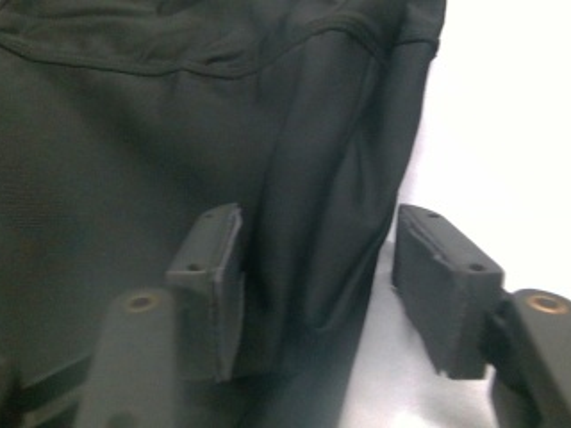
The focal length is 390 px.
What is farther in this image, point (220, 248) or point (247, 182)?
point (247, 182)

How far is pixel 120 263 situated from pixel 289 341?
0.075m

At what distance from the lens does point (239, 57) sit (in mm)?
180

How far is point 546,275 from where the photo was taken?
12.8 centimetres

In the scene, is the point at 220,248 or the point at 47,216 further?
the point at 47,216

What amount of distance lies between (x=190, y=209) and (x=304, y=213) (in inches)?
2.35

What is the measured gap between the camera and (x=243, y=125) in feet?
0.536

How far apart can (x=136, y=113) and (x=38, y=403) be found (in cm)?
13.7

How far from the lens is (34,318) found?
131 mm

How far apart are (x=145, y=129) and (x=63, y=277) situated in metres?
0.070

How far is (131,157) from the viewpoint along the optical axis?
0.165m

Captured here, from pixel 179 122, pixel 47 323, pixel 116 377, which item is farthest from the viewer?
pixel 179 122

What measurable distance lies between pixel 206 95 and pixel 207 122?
0.58 inches

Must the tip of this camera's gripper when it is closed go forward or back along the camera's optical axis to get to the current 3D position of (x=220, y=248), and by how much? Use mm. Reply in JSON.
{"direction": "back", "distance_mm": 34}

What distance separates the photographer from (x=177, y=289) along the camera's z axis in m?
0.070

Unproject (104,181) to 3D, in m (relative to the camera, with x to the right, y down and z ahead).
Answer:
(-0.076, -0.014, 0.161)

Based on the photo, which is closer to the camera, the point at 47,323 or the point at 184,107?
the point at 47,323

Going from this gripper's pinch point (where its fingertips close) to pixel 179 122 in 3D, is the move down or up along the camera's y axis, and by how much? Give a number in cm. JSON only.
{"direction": "up", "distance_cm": 4.8}

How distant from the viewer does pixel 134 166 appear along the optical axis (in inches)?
6.43

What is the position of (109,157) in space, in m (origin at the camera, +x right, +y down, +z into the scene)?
(-0.076, -0.024, 0.165)

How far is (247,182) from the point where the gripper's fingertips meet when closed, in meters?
0.047

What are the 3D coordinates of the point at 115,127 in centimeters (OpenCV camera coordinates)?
(-7.6, -3.8, 17.1)

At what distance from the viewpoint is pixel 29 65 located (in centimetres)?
18.5

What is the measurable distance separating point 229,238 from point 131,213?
85 mm

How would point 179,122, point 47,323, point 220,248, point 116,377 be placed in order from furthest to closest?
point 179,122 → point 47,323 → point 220,248 → point 116,377

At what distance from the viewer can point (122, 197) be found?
0.516ft

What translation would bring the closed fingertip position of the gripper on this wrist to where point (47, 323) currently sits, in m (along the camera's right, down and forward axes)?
(-0.089, 0.029, 0.017)
